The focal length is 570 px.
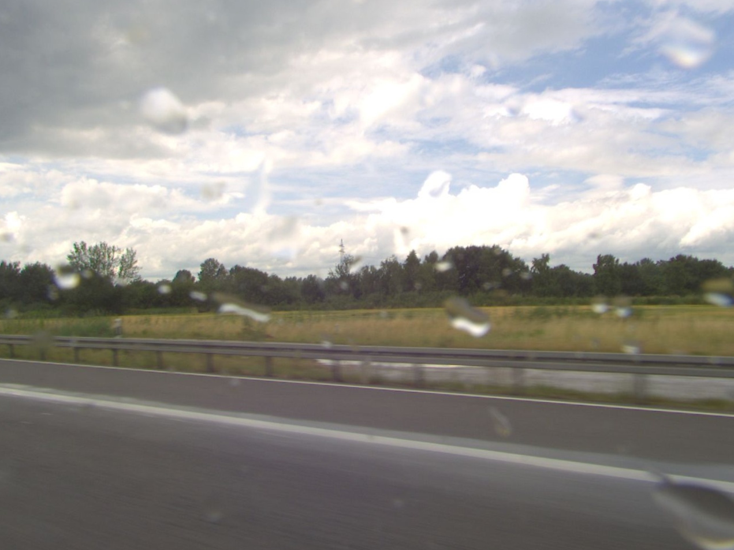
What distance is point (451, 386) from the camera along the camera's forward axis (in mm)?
11323

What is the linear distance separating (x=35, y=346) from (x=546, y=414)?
18534 millimetres

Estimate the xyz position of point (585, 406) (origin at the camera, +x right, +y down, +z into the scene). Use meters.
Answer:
(3.31, 1.92, 8.63)

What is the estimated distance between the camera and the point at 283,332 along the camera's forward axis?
31.3 m

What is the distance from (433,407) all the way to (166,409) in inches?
158

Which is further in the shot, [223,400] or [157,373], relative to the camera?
[157,373]

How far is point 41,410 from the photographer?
26.9ft

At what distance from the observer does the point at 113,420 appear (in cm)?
745

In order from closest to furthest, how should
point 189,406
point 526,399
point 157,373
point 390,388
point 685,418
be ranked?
1. point 685,418
2. point 189,406
3. point 526,399
4. point 390,388
5. point 157,373

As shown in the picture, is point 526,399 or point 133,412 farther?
point 526,399

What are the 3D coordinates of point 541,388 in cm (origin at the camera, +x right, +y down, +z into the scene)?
(323, 203, 1055)

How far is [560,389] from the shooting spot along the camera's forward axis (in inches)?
418

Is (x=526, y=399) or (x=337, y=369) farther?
(x=337, y=369)

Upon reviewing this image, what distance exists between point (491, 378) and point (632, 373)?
2809mm

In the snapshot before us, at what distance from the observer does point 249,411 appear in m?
8.12

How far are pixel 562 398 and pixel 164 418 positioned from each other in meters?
6.61

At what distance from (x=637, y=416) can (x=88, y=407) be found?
7978 mm

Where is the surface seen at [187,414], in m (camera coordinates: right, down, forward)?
(-2.52, 1.89, 7.80)

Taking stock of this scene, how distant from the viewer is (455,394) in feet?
32.3

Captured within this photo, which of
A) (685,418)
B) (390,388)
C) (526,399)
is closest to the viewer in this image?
(685,418)

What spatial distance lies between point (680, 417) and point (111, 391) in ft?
30.1

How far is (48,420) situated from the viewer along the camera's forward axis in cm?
751

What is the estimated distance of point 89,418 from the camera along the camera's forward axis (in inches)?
301
